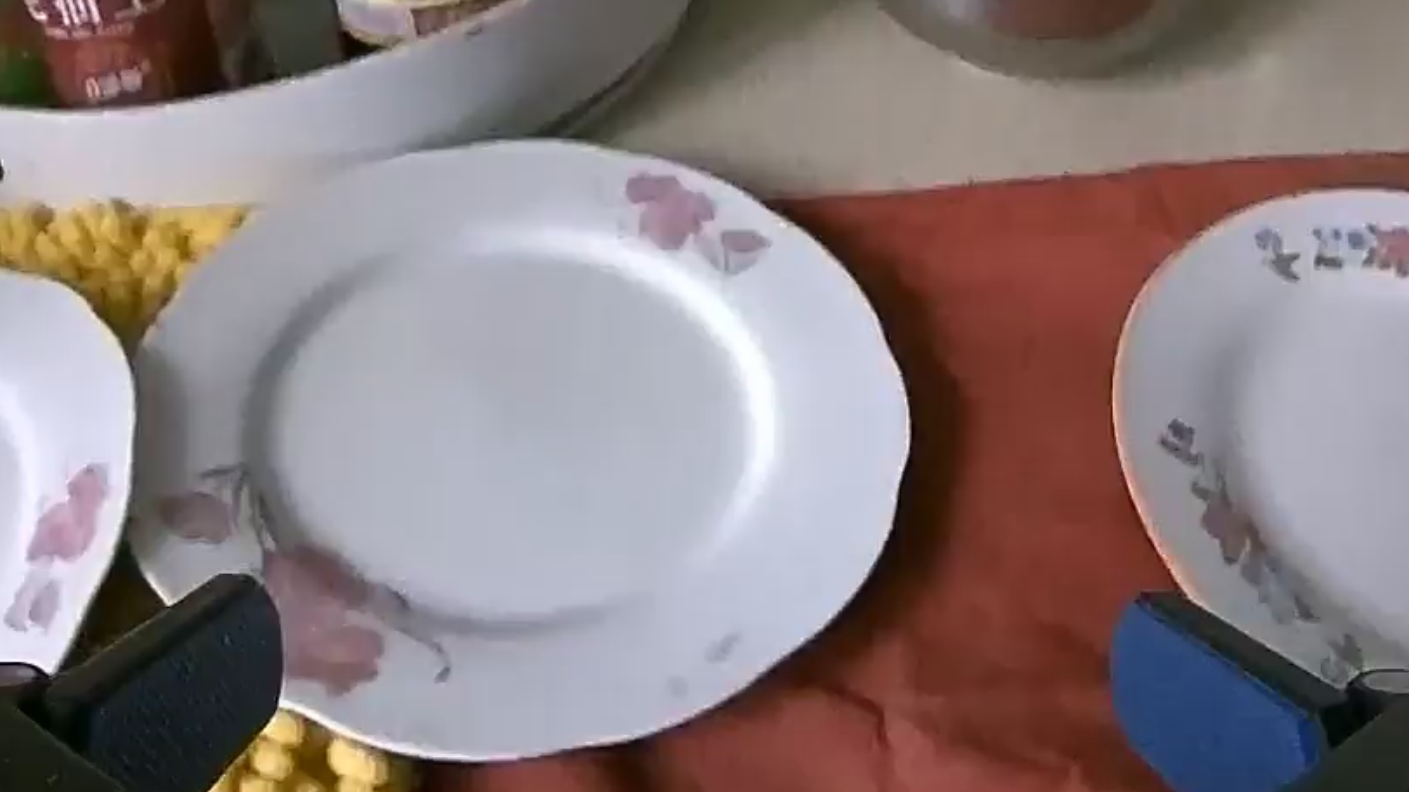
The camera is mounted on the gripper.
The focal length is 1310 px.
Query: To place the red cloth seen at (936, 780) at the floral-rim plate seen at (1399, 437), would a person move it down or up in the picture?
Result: Up
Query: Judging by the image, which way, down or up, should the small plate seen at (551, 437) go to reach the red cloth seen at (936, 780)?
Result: Down
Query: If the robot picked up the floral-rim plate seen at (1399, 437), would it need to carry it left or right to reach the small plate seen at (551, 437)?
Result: Left
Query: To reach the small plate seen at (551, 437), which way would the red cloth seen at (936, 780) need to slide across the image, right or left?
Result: Left
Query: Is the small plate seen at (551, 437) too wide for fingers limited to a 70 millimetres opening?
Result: Yes
